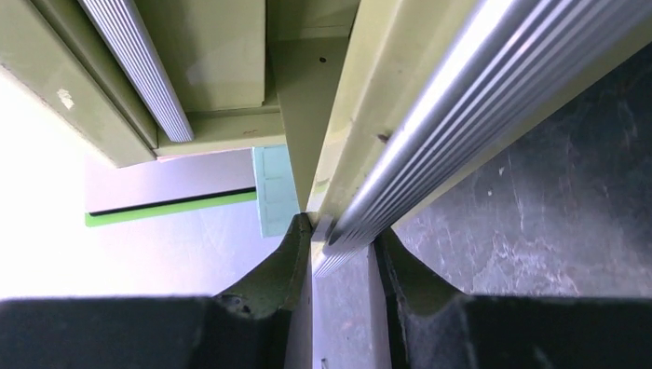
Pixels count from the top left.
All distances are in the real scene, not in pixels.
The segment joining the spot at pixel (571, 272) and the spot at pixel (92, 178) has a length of 561 mm.
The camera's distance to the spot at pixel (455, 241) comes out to 201 mm.
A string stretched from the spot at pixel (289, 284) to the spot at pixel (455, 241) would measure 137 mm.
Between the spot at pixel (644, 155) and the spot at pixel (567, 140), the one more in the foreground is the spot at pixel (644, 155).
